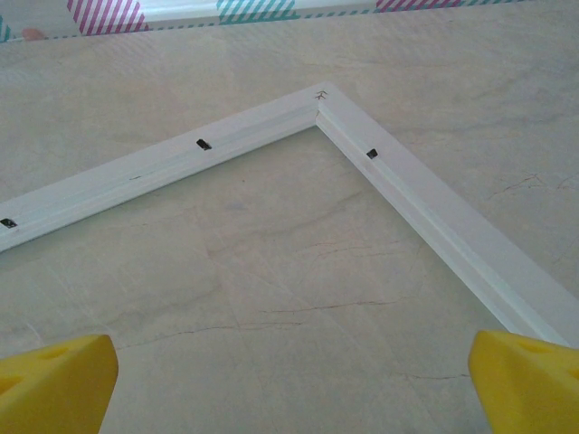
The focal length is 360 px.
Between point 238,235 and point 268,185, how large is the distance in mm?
40

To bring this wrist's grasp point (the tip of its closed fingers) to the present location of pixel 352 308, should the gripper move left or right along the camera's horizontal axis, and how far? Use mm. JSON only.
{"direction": "right", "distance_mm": 30}

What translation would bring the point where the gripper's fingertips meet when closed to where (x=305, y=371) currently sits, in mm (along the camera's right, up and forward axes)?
(7, -31, 59)

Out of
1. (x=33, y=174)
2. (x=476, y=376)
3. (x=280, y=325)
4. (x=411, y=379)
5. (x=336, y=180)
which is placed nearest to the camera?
(x=476, y=376)

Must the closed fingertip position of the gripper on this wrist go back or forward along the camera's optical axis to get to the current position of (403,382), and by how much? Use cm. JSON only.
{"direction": "forward", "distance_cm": 5.3}

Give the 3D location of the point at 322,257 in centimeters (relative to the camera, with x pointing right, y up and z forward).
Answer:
(2.0, -2.0, 18.7)

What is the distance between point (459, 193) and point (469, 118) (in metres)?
0.071

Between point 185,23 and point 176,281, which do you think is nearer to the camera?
point 176,281

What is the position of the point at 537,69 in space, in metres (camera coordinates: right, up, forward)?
(0.192, 0.114, 0.268)

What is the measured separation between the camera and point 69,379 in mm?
75

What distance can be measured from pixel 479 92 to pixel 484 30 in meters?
0.098

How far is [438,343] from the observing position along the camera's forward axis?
0.504 feet

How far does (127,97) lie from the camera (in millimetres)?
308

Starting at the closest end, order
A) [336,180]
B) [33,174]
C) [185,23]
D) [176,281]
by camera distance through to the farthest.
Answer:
1. [176,281]
2. [336,180]
3. [33,174]
4. [185,23]

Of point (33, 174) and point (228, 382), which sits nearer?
point (228, 382)

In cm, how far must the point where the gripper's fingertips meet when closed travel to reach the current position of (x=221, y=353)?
7.9

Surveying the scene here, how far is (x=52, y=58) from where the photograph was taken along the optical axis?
1.224 ft

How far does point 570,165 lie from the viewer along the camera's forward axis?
20.6 cm

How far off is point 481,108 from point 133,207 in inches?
9.67

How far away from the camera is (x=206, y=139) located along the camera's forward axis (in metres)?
0.222

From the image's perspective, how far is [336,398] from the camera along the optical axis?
0.145 meters

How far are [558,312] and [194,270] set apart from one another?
170 mm

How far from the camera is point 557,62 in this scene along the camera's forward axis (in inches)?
10.64

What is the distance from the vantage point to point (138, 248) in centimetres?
20.3

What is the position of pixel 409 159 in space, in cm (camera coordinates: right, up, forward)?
(7.2, 3.4, 20.6)

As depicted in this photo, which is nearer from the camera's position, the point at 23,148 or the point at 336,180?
the point at 336,180

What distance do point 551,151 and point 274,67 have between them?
21.8 cm
